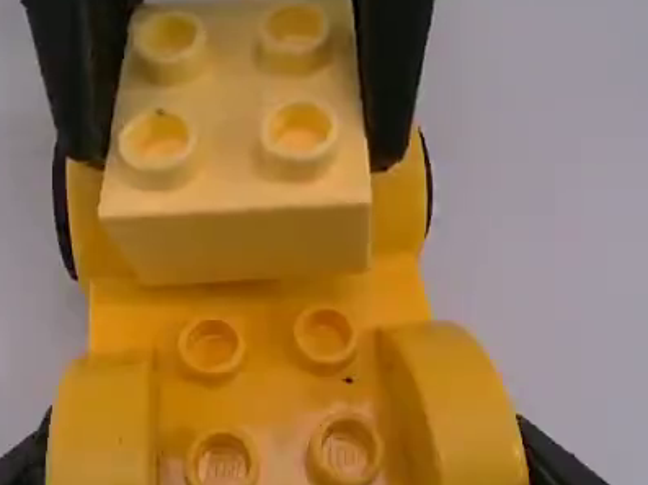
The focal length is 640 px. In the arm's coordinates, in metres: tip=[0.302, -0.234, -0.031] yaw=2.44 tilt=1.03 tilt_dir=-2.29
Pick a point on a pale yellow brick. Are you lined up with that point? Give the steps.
Pale yellow brick: pixel (235, 191)
Going straight down, the gripper lands at: (284, 453)
Error right in the image: about -0.007 m
Error up in the image: about 0.022 m
Image right, in the arm's axes = (cos(yaw), sin(yaw)) = (cos(2.44), sin(2.44)) = (-0.764, 0.645)
Image up, in the arm's axes = (-sin(yaw), cos(yaw)) = (-0.645, -0.764)
Move = error right * image right + error up * image up = -0.007 * (-0.764, 0.645) + 0.022 * (-0.645, -0.764) = (-0.009, -0.021) m
Target = tip + move = (0.302, -0.234) + (-0.009, -0.021) = (0.293, -0.255) m
Distance to move = sqrt((-0.009)^2 + (-0.021)^2) = 0.023 m
Lined up (within 0.02 m)? 0.023 >= 0.02, so no
